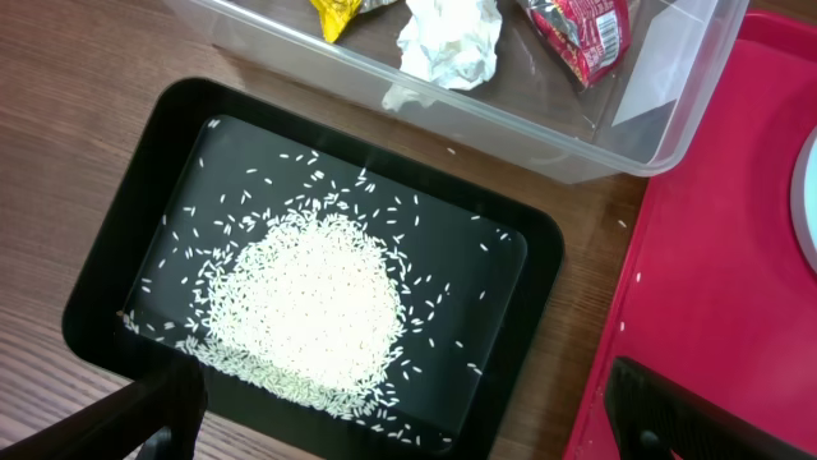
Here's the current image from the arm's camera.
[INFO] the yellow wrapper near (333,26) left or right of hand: left
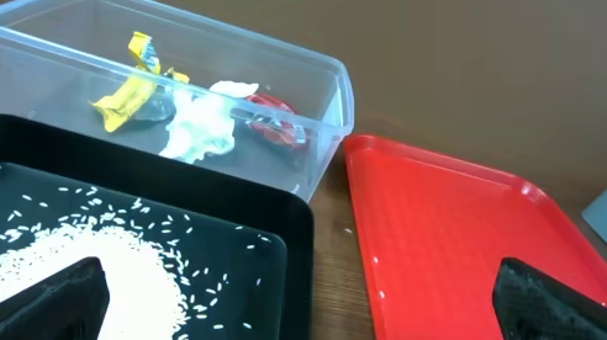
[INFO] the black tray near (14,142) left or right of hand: left
